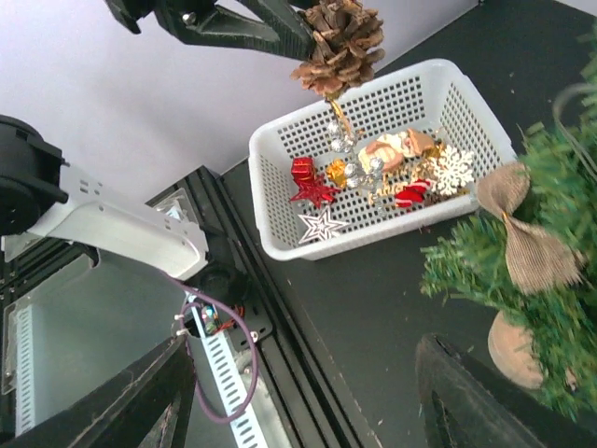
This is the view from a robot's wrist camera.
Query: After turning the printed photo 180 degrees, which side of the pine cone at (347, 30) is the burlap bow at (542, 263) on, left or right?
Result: left
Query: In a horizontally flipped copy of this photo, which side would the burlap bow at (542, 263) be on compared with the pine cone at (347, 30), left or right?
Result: left
